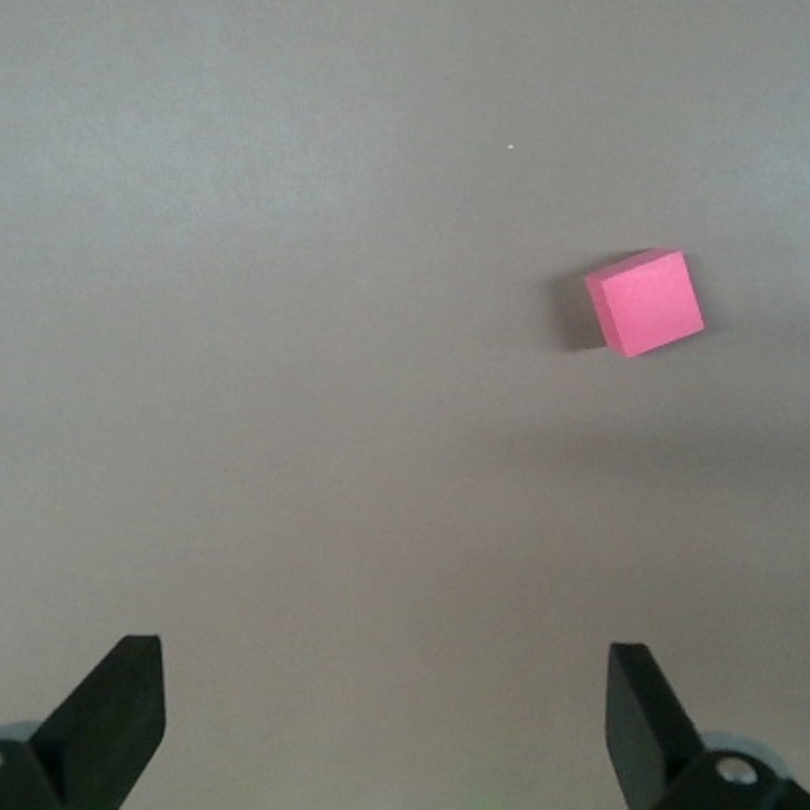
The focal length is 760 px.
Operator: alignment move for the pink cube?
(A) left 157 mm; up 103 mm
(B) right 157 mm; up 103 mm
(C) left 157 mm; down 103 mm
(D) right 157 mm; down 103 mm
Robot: B
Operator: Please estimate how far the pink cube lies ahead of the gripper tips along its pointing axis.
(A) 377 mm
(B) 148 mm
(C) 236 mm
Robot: A
